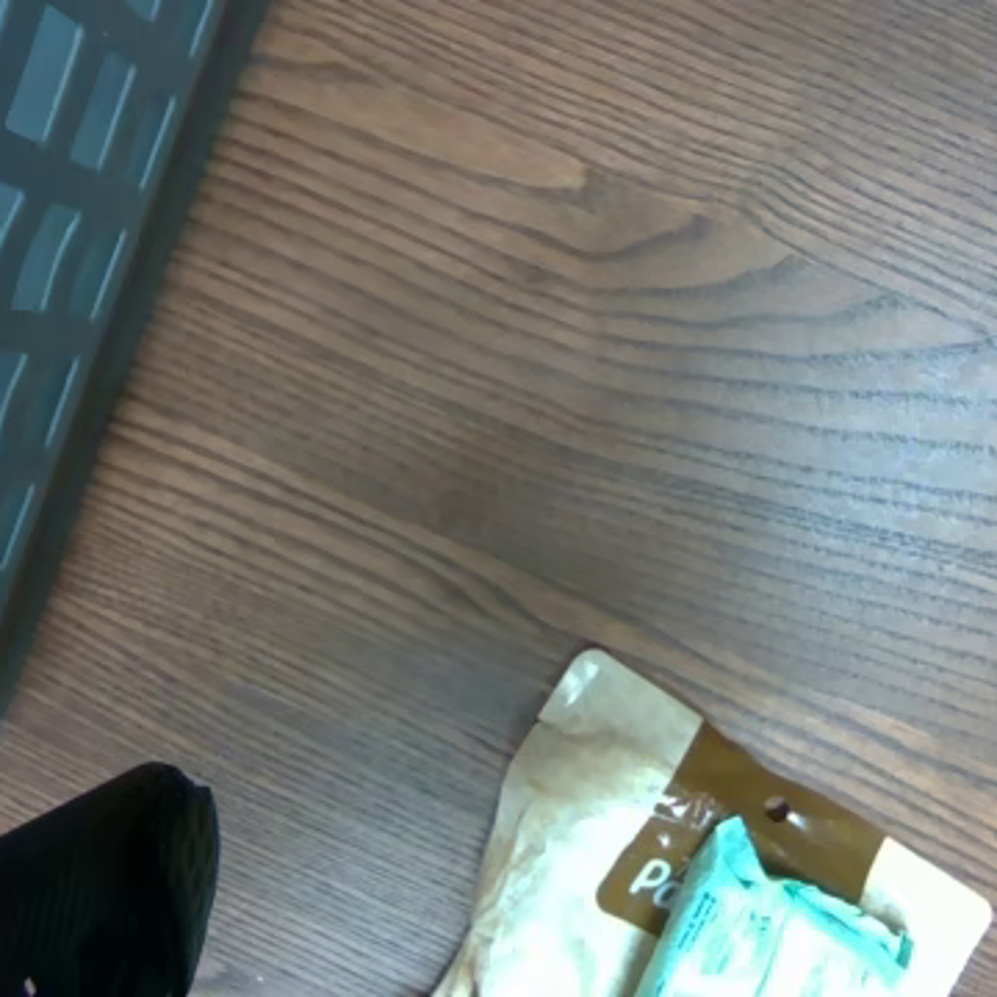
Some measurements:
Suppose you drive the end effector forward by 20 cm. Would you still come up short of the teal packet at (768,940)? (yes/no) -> No
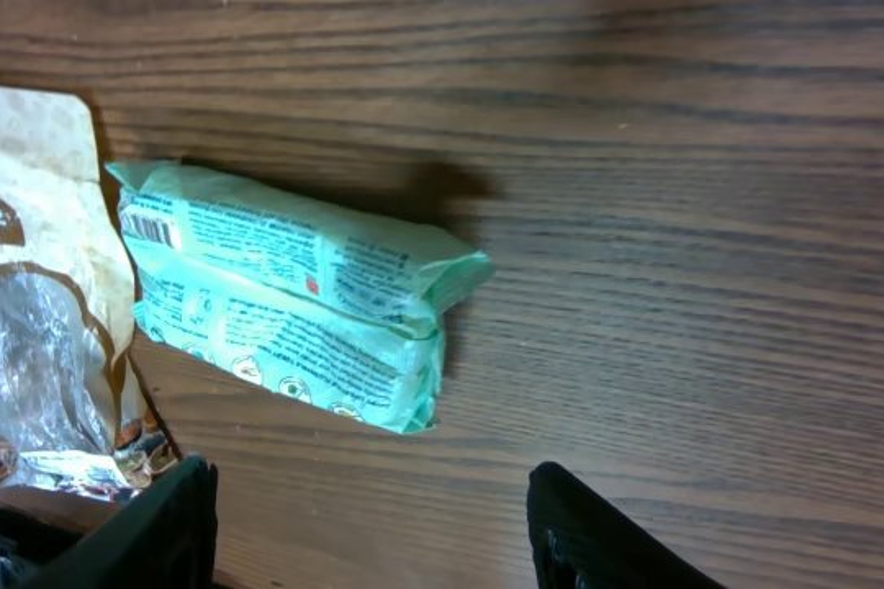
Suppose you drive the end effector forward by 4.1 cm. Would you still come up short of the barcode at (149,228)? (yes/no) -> Yes
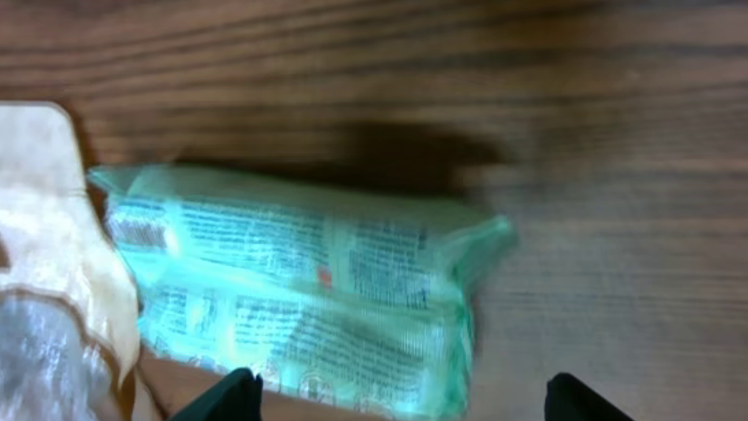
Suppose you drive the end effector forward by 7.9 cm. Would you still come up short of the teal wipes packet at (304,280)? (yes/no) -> No
